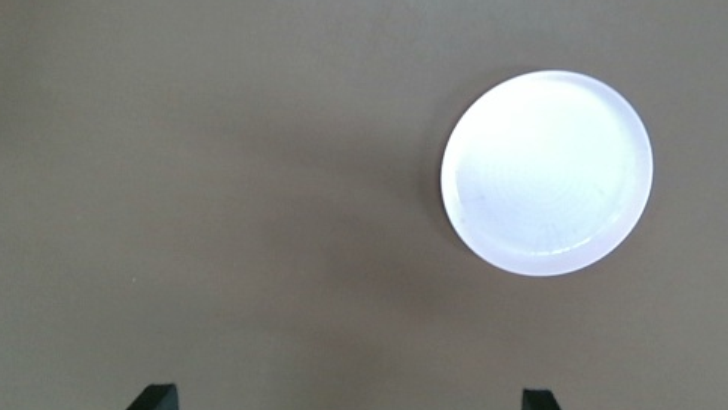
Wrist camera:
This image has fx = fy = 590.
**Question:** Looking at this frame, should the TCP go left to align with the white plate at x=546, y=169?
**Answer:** no

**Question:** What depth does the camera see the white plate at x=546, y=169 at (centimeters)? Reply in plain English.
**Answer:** By my estimate, the white plate at x=546, y=169 is 52.4cm from the camera.

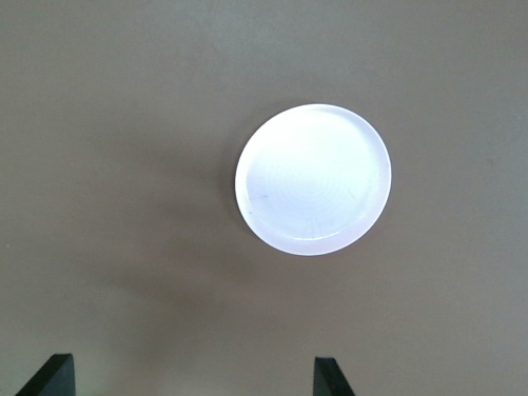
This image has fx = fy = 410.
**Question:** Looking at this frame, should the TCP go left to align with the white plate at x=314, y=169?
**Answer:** no

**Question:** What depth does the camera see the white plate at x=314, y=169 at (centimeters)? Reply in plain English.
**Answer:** By my estimate, the white plate at x=314, y=169 is 49.3cm from the camera.

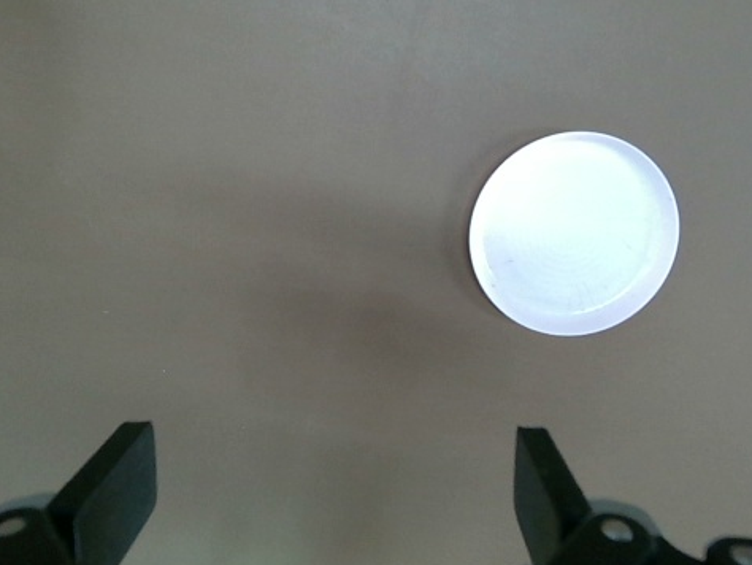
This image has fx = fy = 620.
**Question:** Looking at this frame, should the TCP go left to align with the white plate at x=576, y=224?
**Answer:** no

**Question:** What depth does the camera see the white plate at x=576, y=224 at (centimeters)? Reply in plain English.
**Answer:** By my estimate, the white plate at x=576, y=224 is 55.3cm from the camera.

